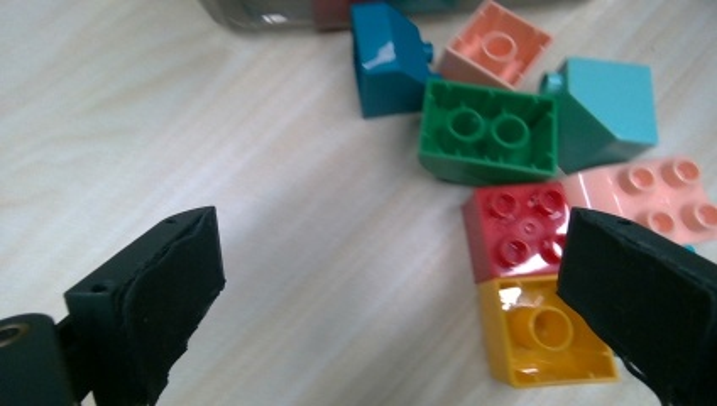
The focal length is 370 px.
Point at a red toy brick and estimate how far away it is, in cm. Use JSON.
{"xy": [516, 215], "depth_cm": 12.7}
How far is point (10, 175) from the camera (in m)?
0.15
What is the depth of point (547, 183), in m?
0.13
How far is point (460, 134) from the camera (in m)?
0.14
